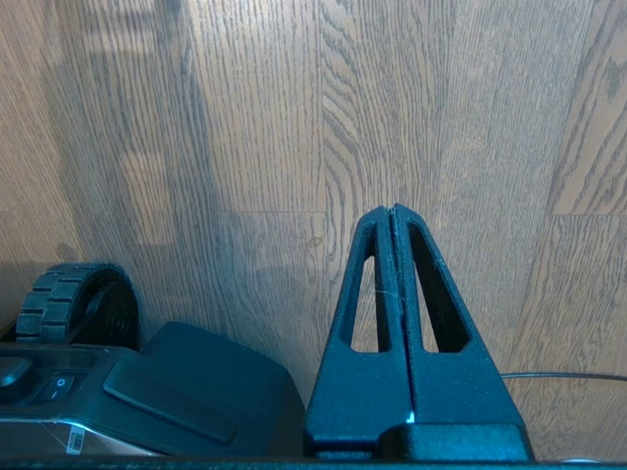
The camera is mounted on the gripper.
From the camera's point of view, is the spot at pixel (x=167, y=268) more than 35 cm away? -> yep
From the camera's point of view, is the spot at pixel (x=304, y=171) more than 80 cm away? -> nope
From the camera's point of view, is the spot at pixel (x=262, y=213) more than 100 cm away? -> nope
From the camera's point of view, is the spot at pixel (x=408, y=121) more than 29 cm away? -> yep
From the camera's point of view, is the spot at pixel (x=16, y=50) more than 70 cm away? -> nope
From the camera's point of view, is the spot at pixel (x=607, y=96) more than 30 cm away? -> yep
